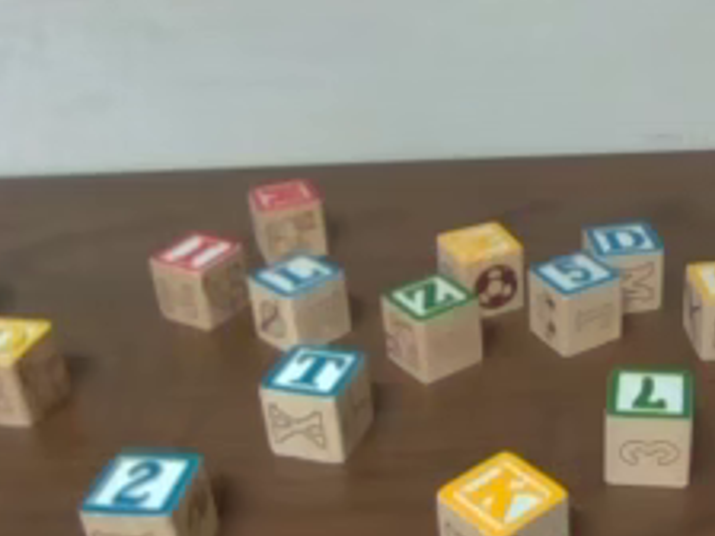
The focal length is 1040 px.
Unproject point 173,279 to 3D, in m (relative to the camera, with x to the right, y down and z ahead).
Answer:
(-0.076, 0.006, 0.476)

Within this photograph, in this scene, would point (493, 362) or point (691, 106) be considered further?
point (691, 106)

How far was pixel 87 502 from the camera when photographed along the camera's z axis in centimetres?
33.8

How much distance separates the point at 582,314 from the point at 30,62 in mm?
366

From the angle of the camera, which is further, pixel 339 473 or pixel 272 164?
pixel 272 164

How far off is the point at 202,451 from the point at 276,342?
0.223 ft

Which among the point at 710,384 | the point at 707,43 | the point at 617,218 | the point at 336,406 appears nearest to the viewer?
the point at 336,406

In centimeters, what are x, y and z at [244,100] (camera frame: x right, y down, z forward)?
(-6.1, -9.5, 62.5)

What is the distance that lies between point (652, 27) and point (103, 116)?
319 millimetres

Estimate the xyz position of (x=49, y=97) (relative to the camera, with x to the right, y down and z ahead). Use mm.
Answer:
(-168, -96, 637)

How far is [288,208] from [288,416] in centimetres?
15.7

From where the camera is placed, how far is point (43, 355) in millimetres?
430

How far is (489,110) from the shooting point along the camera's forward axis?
60.8cm

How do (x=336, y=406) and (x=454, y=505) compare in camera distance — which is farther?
(x=336, y=406)

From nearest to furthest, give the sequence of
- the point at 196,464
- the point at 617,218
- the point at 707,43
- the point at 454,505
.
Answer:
the point at 454,505, the point at 196,464, the point at 617,218, the point at 707,43

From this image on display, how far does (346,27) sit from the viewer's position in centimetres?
59.6

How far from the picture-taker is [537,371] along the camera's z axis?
16.50 inches

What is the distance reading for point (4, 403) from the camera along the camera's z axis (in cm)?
42.7

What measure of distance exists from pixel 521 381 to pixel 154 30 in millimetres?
315

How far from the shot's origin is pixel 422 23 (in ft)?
1.935

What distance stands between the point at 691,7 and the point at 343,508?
362 millimetres

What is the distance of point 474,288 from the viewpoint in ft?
1.473

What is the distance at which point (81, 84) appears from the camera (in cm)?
63.1
